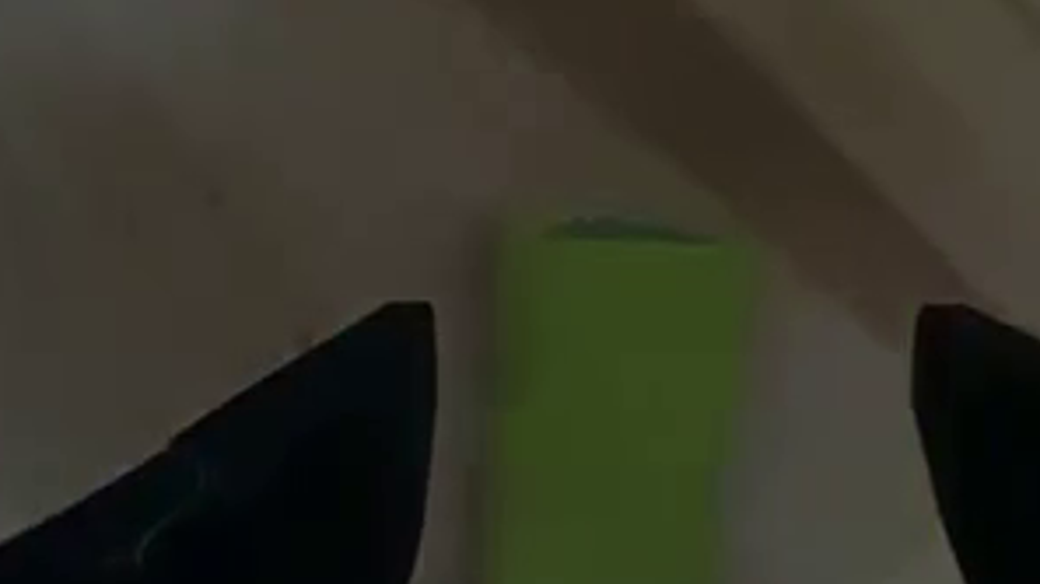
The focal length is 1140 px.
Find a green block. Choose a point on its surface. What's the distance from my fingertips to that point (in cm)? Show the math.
Where the fingertips would meet: at (684, 345), depth ≈ 10.9 cm
Green block: at (611, 459), depth ≈ 13.2 cm
Forward = object depth − fingertip depth = 13.2 − 10.9 = 2.3 cm
Right of the fingertips ≈ -0.6 cm
Down from the fingertips ≈ 1.7 cm
Straight-line distance = √(forward² + right² + down²) = √(2.3² + (-0.6)² + 1.7²) = 2.9 cm
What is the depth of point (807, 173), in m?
0.133
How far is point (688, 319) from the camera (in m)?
0.131
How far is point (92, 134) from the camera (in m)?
0.123
